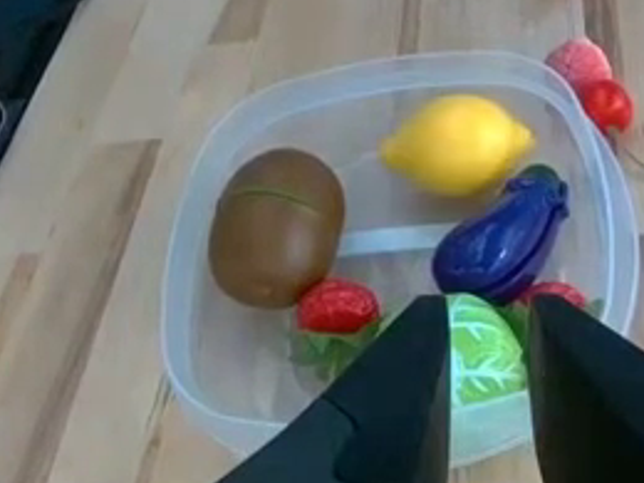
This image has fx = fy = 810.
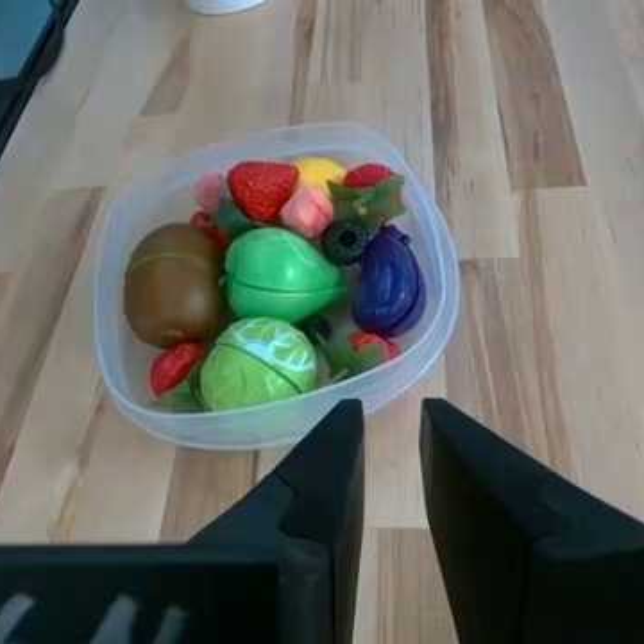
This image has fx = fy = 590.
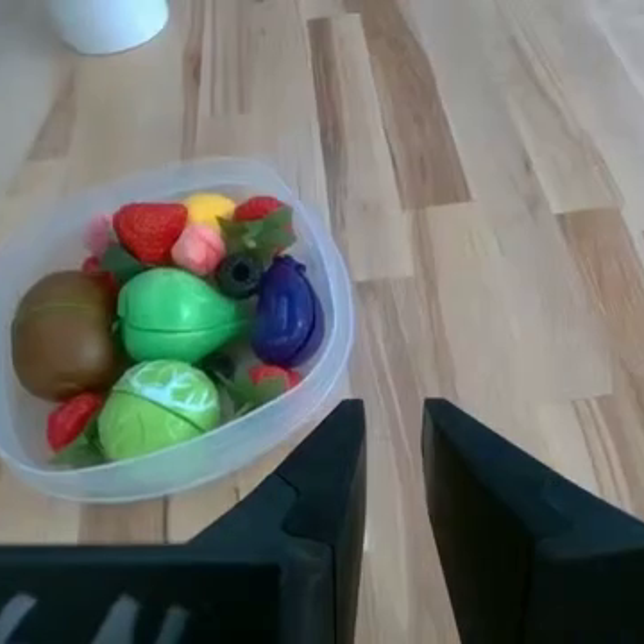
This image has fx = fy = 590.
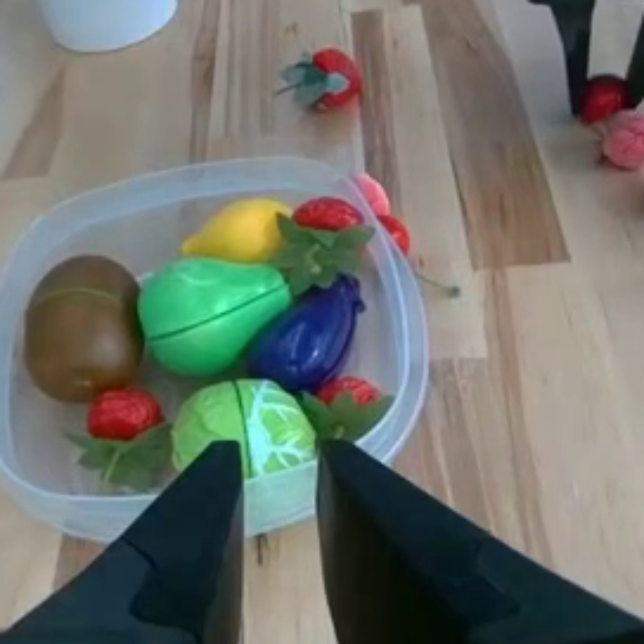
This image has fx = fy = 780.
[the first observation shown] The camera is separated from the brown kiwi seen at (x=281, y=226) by 31 centimetres.
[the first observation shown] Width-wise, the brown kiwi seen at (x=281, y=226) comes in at 5 centimetres.
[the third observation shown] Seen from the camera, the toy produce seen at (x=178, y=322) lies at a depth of 27 centimetres.
